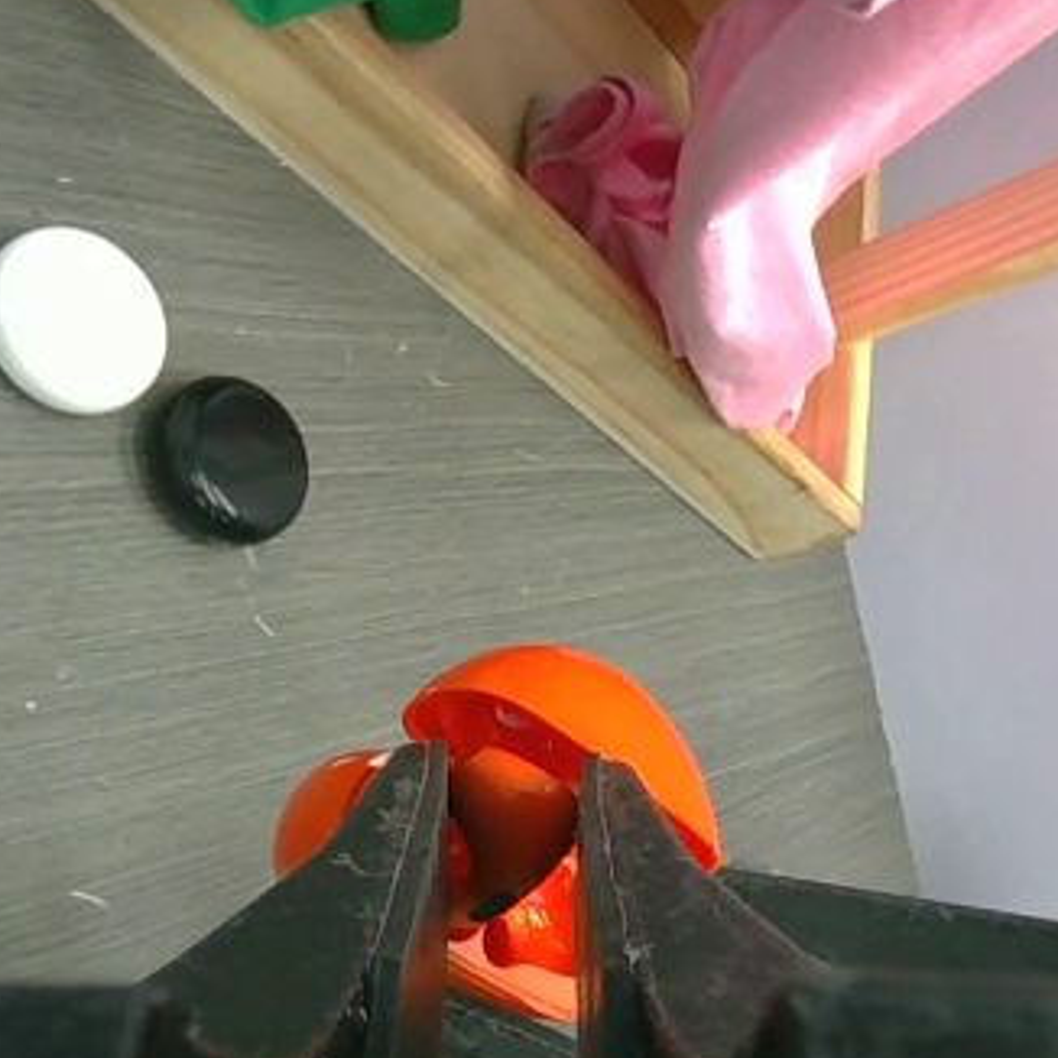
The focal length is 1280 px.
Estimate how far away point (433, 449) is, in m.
0.444
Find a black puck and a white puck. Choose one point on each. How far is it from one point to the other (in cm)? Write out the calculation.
Black puck: pixel (228, 459), depth ≈ 35.3 cm
White puck: pixel (69, 309), depth ≈ 32.7 cm
Difference in the image plane ≈ 5.0 cm
Depth difference = 35.3 − 32.7 = 2.6 cm
Straight-line distance = √(difference in the image plane² + depth difference²) = √(5.0² + 2.6²) = 5.6 cm
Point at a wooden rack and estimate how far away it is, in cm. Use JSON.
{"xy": [400, 131], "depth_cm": 39.5}
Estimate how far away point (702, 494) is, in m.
0.551
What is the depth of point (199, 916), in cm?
34.2
